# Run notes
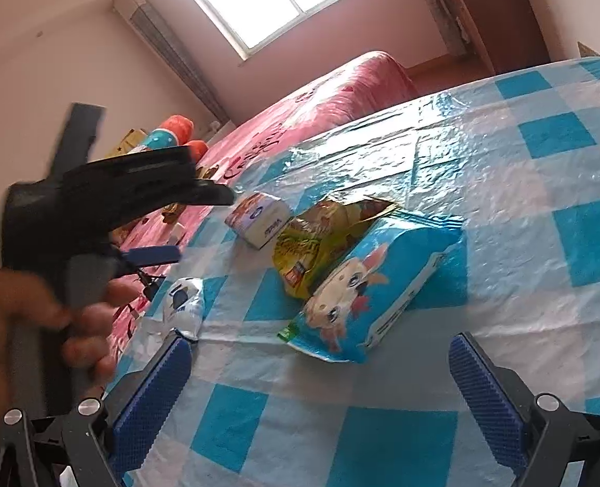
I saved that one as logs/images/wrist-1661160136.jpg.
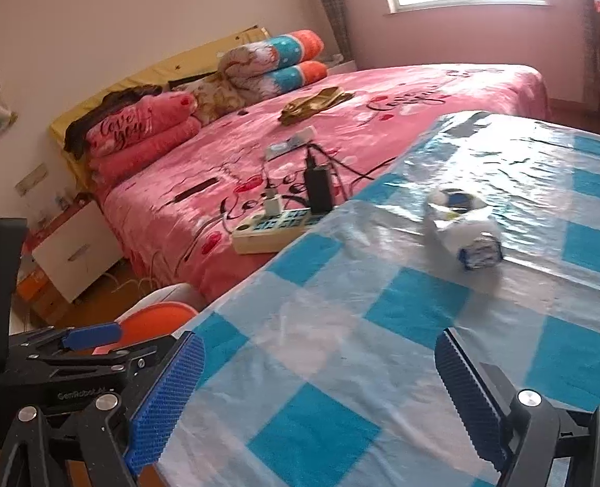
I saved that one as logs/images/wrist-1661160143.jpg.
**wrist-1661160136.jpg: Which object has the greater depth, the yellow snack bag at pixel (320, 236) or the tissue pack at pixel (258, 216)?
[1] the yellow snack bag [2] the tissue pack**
2

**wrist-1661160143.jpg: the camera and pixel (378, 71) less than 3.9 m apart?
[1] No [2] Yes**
2

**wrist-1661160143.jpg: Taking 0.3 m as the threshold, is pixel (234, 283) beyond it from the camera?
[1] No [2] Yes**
2

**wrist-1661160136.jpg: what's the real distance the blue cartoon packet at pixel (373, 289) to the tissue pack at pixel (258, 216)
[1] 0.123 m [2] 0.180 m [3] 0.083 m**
2

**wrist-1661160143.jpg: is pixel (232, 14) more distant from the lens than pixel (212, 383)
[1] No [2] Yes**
2

